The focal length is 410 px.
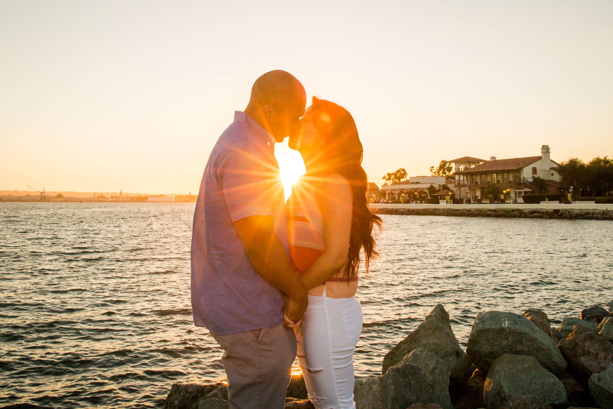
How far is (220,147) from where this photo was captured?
2.07m

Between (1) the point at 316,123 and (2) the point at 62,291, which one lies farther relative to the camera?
(2) the point at 62,291

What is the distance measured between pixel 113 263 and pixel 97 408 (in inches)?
677

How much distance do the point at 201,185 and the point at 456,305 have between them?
37.9 feet

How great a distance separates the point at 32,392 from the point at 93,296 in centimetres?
758

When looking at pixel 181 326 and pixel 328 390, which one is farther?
pixel 181 326

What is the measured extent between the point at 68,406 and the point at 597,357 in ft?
25.8

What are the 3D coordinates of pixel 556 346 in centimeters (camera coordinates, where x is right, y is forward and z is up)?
(358, 592, -204)

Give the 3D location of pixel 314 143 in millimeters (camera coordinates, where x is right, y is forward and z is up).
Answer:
(48, 2527, 376)

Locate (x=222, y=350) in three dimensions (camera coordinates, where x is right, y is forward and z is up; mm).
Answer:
(-1831, 9039, -3189)

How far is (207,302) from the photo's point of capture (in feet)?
7.04

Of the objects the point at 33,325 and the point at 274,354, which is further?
the point at 33,325

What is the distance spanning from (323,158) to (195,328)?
8.90 metres

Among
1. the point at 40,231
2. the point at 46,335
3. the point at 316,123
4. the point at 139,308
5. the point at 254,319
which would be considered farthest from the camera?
the point at 40,231

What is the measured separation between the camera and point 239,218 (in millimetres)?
2000

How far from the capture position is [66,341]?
9359 mm

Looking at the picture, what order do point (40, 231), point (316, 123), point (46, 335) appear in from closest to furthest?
point (316, 123)
point (46, 335)
point (40, 231)

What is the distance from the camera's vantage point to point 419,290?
47.3ft

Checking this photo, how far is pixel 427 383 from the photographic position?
5.02m

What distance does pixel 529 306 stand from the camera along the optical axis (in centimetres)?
1198

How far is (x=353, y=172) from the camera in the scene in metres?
2.60

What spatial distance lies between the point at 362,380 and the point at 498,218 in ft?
176

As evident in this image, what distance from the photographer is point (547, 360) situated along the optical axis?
5.74 m
